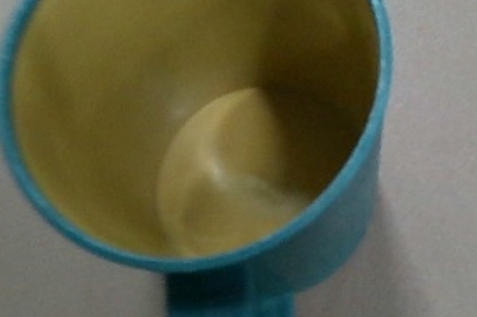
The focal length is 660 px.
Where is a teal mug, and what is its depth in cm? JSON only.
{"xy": [192, 75], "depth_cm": 20.5}
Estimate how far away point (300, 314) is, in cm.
21.0
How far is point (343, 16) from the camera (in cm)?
16.0
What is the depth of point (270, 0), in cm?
17.2
